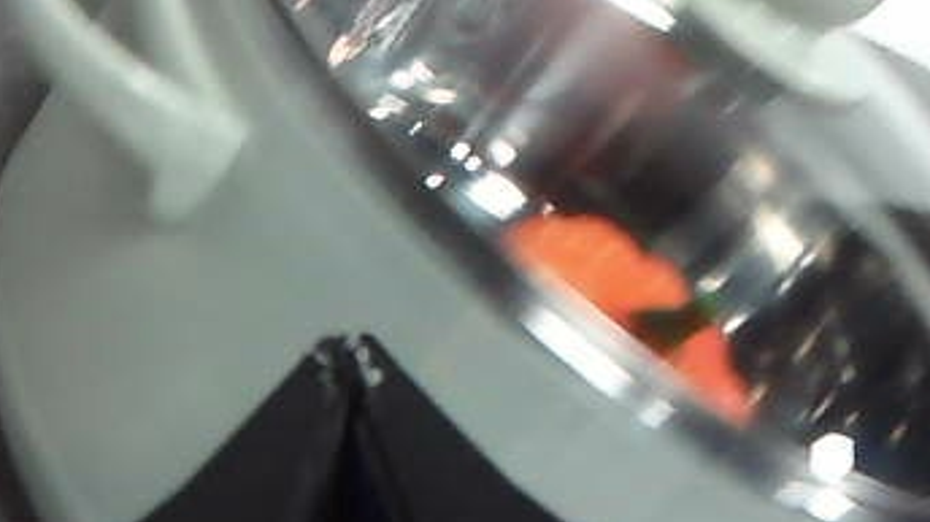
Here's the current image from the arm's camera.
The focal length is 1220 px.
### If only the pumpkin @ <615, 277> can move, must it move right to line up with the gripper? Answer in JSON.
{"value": false}

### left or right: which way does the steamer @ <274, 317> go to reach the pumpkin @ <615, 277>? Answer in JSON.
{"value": "right"}

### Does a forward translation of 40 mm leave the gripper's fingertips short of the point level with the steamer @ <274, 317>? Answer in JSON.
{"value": true}

